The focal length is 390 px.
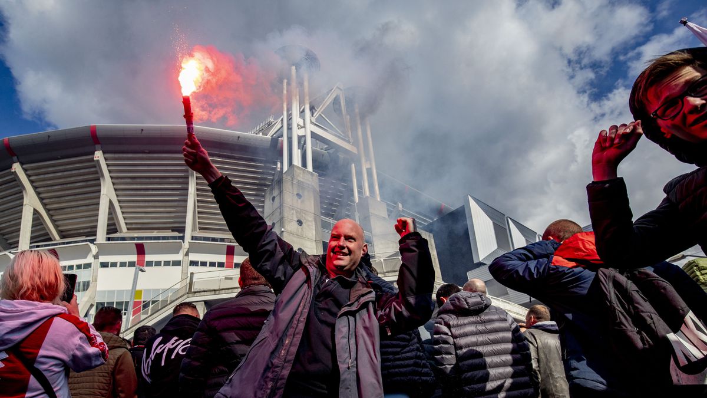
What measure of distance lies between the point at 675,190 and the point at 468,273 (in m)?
34.3

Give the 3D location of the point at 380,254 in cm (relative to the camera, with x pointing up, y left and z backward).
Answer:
(-323, -156, -2300)

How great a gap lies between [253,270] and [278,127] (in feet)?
89.9

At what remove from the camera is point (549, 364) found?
3148mm

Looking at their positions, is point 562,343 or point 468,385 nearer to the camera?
point 562,343

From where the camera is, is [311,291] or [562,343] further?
[562,343]

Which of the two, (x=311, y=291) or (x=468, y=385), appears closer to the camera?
(x=311, y=291)

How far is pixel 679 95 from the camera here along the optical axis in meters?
1.16

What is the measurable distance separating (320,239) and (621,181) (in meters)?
19.1

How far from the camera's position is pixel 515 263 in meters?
2.04

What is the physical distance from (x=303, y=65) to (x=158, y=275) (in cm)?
1671

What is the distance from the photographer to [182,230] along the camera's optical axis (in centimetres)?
3092

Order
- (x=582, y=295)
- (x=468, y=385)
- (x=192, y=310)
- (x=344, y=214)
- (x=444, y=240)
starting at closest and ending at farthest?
(x=582, y=295) < (x=468, y=385) < (x=192, y=310) < (x=344, y=214) < (x=444, y=240)

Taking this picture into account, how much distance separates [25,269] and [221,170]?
25128 millimetres

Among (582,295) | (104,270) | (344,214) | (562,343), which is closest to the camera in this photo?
(582,295)

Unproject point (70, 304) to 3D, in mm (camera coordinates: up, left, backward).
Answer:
(-674, 1810, -2523)

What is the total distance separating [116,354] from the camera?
2838 mm

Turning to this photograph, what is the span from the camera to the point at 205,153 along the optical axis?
6.31 feet

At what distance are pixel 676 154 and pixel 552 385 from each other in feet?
7.99

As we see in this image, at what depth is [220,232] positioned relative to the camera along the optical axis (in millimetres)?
31562

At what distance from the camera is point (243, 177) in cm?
2786

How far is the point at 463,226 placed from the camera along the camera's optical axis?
39156 millimetres

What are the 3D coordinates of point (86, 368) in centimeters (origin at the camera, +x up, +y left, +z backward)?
(-83, 131, -194)
